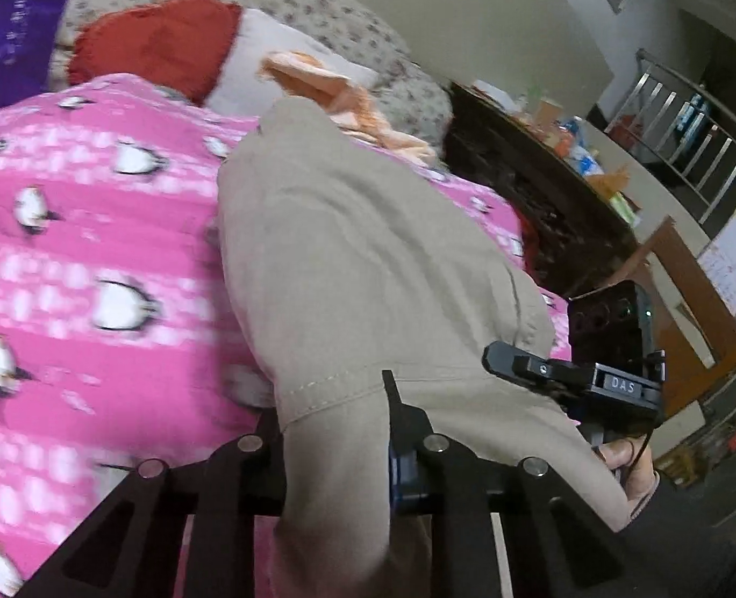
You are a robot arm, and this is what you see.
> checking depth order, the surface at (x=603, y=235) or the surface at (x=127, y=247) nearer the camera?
surface at (x=127, y=247)
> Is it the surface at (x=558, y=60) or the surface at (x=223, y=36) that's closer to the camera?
surface at (x=223, y=36)
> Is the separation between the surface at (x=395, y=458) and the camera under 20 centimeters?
yes
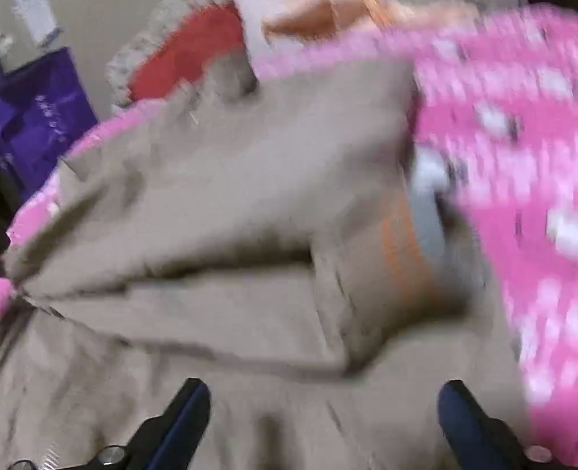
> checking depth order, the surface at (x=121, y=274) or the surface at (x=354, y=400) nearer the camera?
surface at (x=354, y=400)
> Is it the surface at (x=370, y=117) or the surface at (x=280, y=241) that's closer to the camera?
surface at (x=280, y=241)
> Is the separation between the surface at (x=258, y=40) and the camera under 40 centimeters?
no
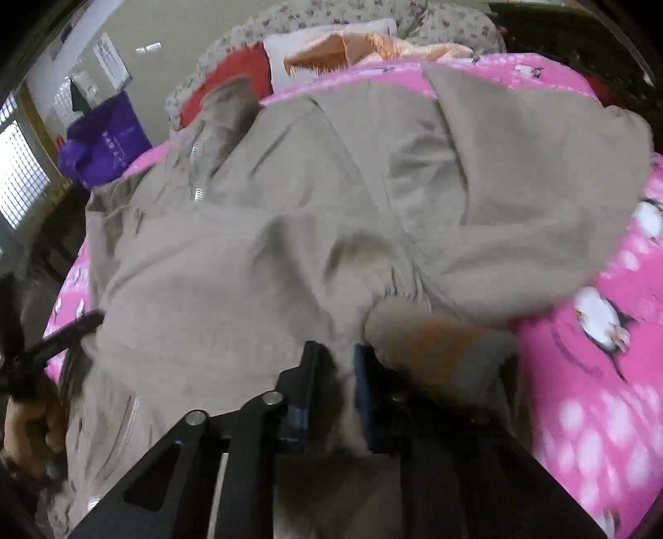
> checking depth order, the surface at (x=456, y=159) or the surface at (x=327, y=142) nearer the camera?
surface at (x=456, y=159)
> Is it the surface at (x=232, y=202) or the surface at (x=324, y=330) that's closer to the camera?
surface at (x=324, y=330)
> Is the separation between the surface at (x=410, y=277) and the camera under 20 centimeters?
yes
